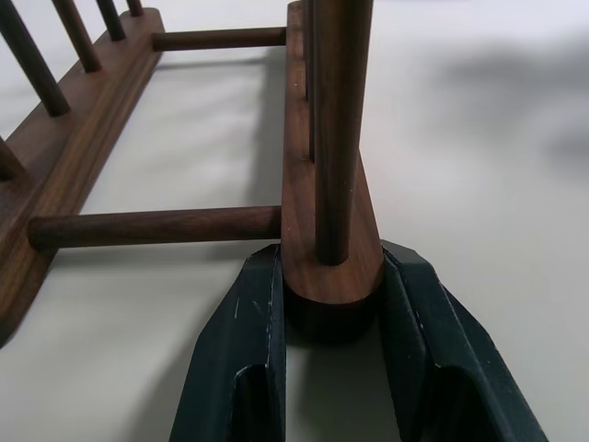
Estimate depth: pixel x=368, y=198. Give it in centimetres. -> 9.8 centimetres
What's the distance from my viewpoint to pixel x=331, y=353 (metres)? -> 0.093 metres
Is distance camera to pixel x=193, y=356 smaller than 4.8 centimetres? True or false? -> False
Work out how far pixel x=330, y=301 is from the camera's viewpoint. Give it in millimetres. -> 77 millimetres
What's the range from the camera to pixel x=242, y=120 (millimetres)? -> 173 millimetres
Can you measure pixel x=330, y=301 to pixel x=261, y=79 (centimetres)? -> 16.1 centimetres
